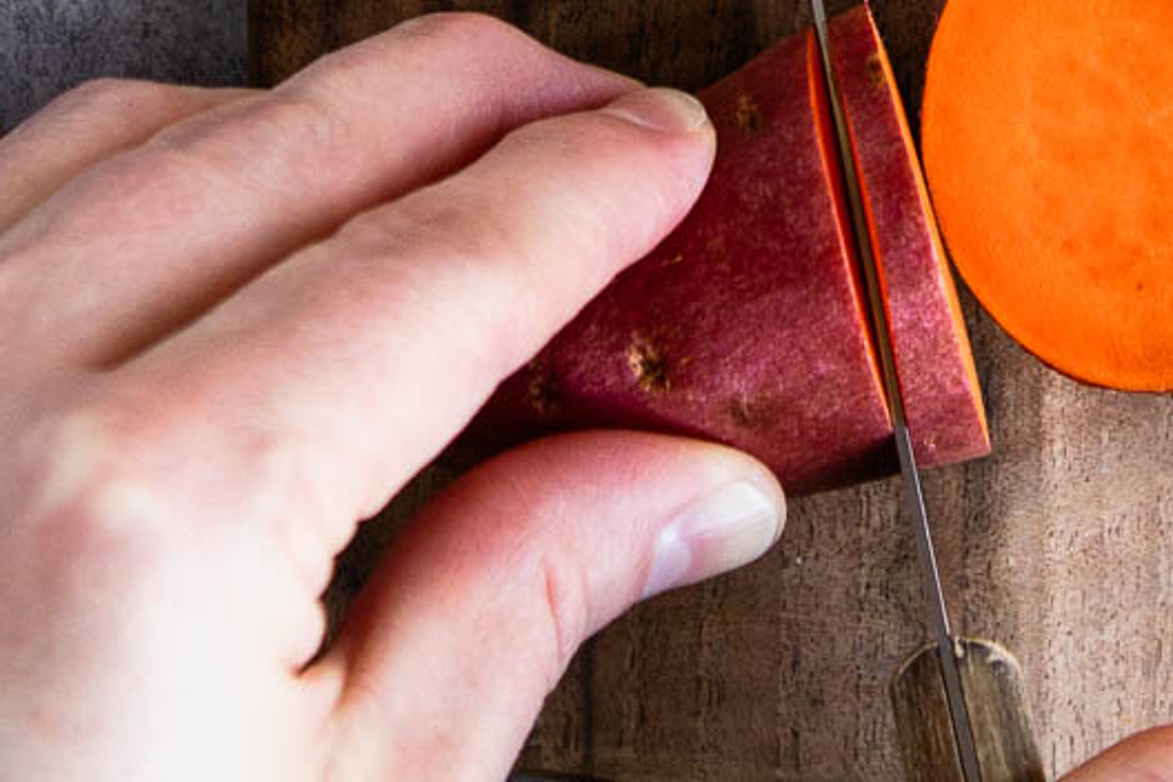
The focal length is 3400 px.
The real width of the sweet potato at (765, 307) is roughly 5.4 cm.
